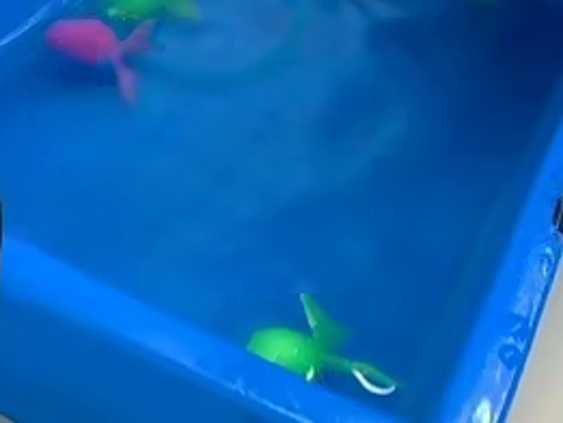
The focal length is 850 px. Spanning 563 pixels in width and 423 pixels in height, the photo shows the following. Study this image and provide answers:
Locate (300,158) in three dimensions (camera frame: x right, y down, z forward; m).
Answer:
(0.006, -0.017, 0.274)

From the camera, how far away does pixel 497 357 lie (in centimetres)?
14.9

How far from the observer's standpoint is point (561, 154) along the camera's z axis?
19.4 cm

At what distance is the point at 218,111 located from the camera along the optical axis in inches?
11.20

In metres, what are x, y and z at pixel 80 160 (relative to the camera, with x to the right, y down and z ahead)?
(-0.062, -0.015, 0.256)

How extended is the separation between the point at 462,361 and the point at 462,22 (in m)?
0.222

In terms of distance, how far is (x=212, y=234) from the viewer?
243 millimetres

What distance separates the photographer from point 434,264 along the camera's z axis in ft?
0.811

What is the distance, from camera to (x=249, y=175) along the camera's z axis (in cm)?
26.4

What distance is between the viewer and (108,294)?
5.67 inches

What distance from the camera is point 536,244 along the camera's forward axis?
172 millimetres

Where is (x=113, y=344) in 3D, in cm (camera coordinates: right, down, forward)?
(-2.9, 2.3, 14.2)

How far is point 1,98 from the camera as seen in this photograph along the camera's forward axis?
269 mm

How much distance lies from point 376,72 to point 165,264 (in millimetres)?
123

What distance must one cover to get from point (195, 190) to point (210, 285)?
3.8 centimetres

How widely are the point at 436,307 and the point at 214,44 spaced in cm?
13.5
